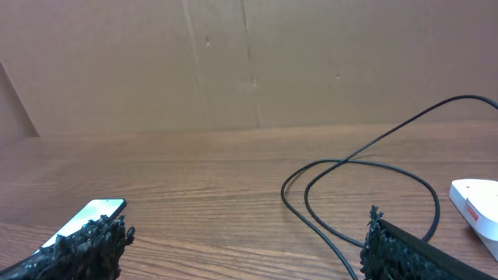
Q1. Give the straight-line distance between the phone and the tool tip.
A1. 42.8 centimeters

